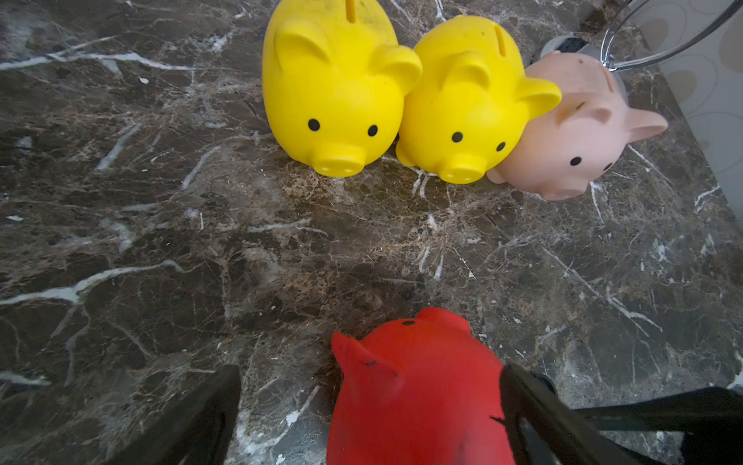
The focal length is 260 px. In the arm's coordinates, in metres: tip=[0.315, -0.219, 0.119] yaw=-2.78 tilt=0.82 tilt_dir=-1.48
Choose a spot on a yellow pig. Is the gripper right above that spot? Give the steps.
Yellow pig: pixel (473, 102)
Going straight down, the gripper lands at: (328, 350)
Error right in the picture ≈ 0.076 m
Error up in the picture ≈ 0.148 m
Picture right, in the arm's axes = (cos(yaw), sin(yaw)) = (cos(-2.78), sin(-2.78)) = (-0.935, -0.354)
Picture up, in the arm's axes = (-sin(yaw), cos(yaw)) = (0.354, -0.935)
Move = error right * picture right + error up * picture up = 0.076 * (-0.935, -0.354) + 0.148 * (0.354, -0.935) = (-0.019, -0.165) m
New position = tip + move = (0.315, -0.219) + (-0.019, -0.165) = (0.296, -0.384) m
Length of the move = sqrt((-0.019)^2 + (-0.165)^2) = 0.166 m
Lined up (within 0.02 m)? 0.166 >= 0.02, so no
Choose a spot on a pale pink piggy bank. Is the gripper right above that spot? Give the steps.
Pale pink piggy bank: pixel (571, 144)
Going straight down, the gripper lands at: (328, 350)
Error right in the picture ≈ 0.171 m
Error up in the picture ≈ 0.141 m
Picture right, in the arm's axes = (cos(yaw), sin(yaw)) = (cos(-2.78), sin(-2.78)) = (-0.935, -0.354)
Picture up, in the arm's axes = (-sin(yaw), cos(yaw)) = (0.354, -0.935)
Move = error right * picture right + error up * picture up = 0.171 * (-0.935, -0.354) + 0.141 * (0.354, -0.935) = (-0.110, -0.192) m
New position = tip + move = (0.315, -0.219) + (-0.110, -0.192) = (0.205, -0.411) m
Length of the move = sqrt((-0.110)^2 + (-0.192)^2) = 0.221 m
Lined up (within 0.02 m)? 0.221 >= 0.02, so no
